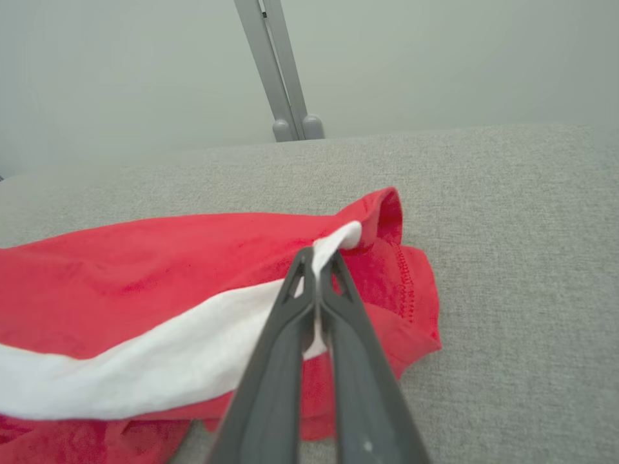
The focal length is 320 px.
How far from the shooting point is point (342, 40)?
0.53 m

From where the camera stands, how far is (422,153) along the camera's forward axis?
11.04 inches

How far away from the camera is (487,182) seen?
23.3 cm

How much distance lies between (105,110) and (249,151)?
0.60m

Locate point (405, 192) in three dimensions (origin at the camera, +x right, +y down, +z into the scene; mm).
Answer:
(72, -30, 242)

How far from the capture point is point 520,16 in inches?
18.21

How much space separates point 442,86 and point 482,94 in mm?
72

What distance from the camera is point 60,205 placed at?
0.35 meters

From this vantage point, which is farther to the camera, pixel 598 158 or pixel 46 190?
pixel 46 190

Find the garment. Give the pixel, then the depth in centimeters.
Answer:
(119, 283), 15.6 centimeters

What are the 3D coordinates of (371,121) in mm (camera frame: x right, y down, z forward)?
(124, -221, 638)

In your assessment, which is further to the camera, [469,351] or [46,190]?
[46,190]

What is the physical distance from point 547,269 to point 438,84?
1.590 ft

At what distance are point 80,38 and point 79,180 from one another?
427mm

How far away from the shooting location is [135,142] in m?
0.79

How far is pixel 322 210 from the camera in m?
0.24

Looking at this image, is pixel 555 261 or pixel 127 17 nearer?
pixel 555 261

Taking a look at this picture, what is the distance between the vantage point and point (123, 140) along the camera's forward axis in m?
0.79
